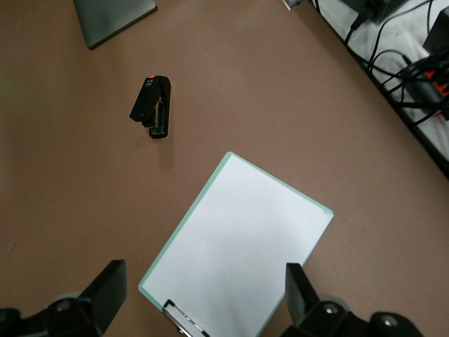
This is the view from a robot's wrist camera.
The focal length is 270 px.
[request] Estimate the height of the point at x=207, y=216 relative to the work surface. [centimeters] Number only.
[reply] 0.0
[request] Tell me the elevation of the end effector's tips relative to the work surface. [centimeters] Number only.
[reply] 31.4
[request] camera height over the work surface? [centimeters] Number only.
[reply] 48.0
